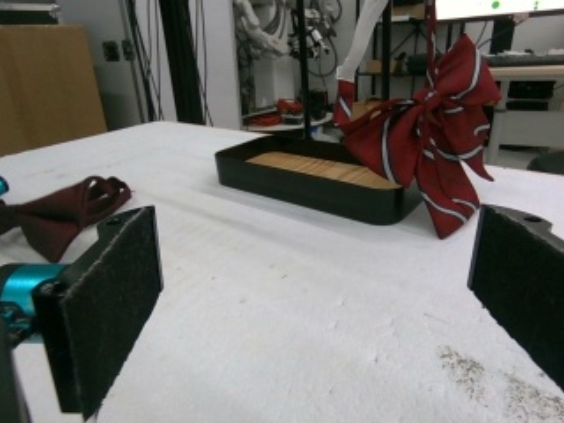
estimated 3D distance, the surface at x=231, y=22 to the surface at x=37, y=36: 3.6 feet
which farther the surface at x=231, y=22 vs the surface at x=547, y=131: the surface at x=231, y=22
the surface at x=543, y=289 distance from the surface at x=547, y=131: 6.2 feet
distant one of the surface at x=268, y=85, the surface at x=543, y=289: the surface at x=268, y=85
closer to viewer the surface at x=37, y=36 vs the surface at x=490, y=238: the surface at x=490, y=238
